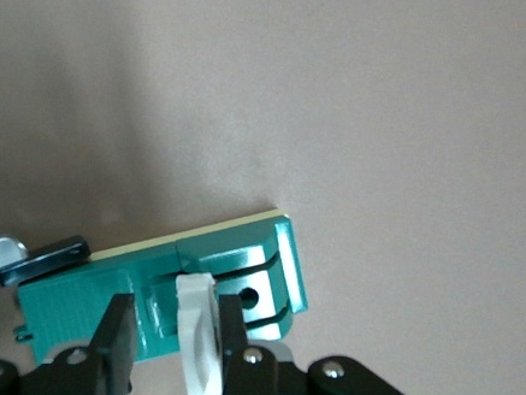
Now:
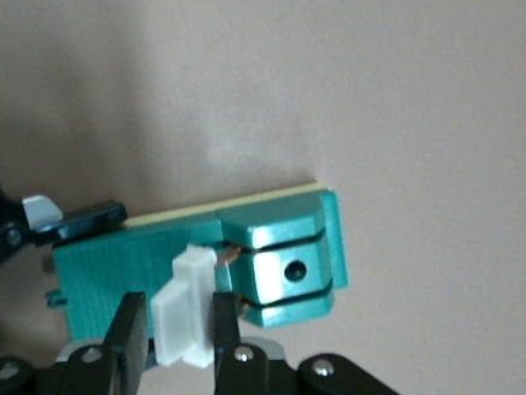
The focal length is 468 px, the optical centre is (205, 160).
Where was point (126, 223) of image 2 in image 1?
[90, 258]
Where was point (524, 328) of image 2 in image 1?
[490, 339]
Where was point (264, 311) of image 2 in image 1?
hidden
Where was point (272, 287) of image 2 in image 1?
hidden
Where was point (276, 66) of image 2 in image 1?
[231, 99]
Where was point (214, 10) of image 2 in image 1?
[168, 49]
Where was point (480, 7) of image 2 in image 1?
[426, 32]
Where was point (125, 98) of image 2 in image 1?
[87, 137]
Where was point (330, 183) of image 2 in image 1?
[288, 209]
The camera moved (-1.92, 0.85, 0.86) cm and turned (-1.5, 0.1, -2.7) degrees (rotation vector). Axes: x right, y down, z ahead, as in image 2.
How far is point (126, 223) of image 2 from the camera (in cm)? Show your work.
Same point in image 1: (90, 258)
Lens distortion: small
Corrected for the turn = (90, 258) rotated by (1.5, -0.1, 2.7) degrees = (86, 240)
Shift in x = 86 - 126 = -40 px
Pixels from centre = 86 - 205 = -119 px
Depth = (focal length * move right - pixels from centre * move ahead) / shift = (468 * (-1.92) - (-119) * 0.86) / (-40) = (-898.56 - (-102.34)) / (-40) = -796.22 / (-40) = 19.9 cm
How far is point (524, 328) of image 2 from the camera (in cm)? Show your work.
Same point in image 1: (490, 339)
Lens distortion: small
Corrected for the turn = (490, 339) rotated by (1.5, -0.1, 2.7) degrees = (478, 338)
Shift in x = 478 - 524 = -46 px
Pixels from centre = 478 - 205 = 273 px
Depth = (focal length * move right - pixels from centre * move ahead) / shift = (468 * (-1.92) - 273 * 0.86) / (-46) = (-898.56 - 234.78) / (-46) = -1133.34 / (-46) = 24.6 cm
